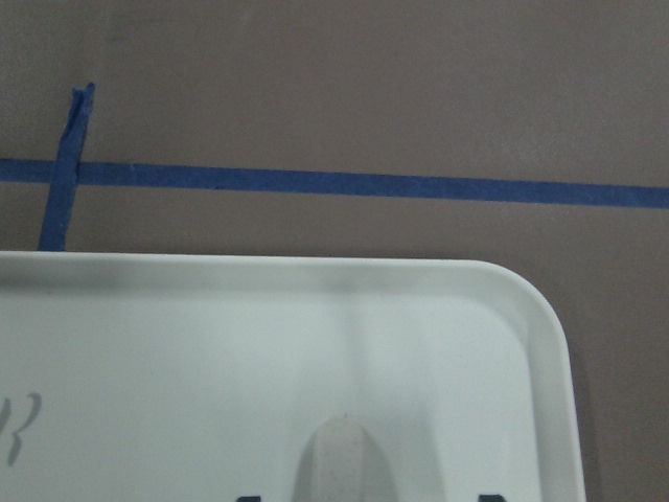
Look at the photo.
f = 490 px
Question: Tell me if pixel <157, 280> is farther away than pixel <238, 35>. Answer in JSON.
Answer: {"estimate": false}

Question: Depth estimate for pixel <467, 423>, please. I need it in cm. Answer in JSON.
Answer: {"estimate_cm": 17.6}

Question: In this picture, how far from the camera is pixel <319, 120>? I need it in cm. Answer in JSON.
Answer: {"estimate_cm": 20.7}

Question: Taking depth into account, what's the distance between pixel <286, 243> and pixel <339, 169>? I need it in cm. Answer in JSON.
Answer: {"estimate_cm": 3.8}

Question: Depth estimate for pixel <78, 19>, please. I need it in cm. Answer in JSON.
Answer: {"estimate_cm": 21.5}

